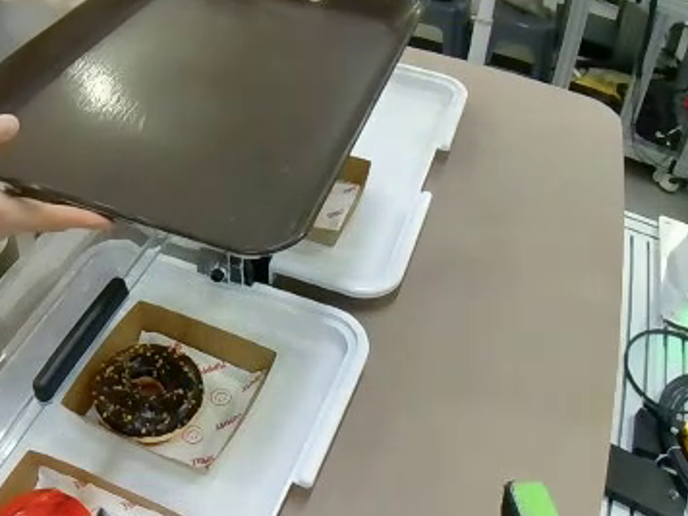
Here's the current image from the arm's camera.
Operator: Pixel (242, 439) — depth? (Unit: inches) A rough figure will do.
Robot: 22 inches
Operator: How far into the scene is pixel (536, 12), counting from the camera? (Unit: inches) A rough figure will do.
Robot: 104 inches
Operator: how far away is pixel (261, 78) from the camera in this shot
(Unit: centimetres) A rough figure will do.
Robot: 57 centimetres
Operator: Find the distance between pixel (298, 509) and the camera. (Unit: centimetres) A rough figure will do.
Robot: 53 centimetres
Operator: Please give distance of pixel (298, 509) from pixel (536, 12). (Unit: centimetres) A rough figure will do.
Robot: 255 centimetres
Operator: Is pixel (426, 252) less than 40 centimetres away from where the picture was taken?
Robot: no
